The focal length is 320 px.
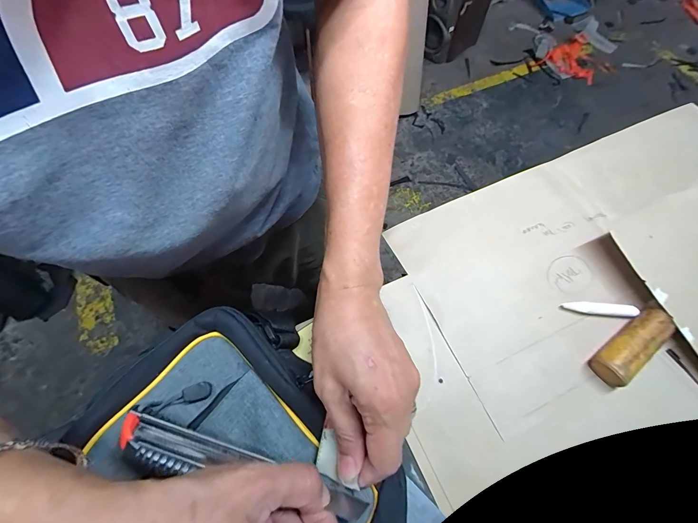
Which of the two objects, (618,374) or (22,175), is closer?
(22,175)

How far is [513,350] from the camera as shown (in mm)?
304

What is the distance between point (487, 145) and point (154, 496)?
69.89 inches

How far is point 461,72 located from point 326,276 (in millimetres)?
2061

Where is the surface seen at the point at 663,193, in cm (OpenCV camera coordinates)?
(36.9, -8.0, 37.8)

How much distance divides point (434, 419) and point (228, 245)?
0.274 meters

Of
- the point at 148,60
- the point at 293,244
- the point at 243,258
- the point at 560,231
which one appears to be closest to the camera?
the point at 148,60

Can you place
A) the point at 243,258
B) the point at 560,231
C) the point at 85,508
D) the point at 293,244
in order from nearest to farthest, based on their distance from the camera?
the point at 85,508
the point at 560,231
the point at 243,258
the point at 293,244

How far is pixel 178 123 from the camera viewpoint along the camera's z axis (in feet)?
0.690

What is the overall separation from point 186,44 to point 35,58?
71 millimetres

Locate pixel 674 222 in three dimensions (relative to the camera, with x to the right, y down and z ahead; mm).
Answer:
(371, -45, 368)

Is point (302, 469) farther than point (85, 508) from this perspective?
Yes

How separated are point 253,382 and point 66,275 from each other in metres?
1.546

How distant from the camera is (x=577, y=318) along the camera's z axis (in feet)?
1.034

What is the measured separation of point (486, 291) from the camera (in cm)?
33.1

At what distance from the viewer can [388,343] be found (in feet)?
0.741

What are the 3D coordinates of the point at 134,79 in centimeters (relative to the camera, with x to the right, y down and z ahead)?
(-12.2, -10.4, 18.3)

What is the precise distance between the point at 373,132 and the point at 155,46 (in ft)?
0.459

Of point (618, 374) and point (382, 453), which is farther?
point (618, 374)

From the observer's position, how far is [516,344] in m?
0.307

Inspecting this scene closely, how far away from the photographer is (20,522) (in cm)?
14.7

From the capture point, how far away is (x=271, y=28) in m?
0.202

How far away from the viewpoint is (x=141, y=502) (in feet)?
0.539
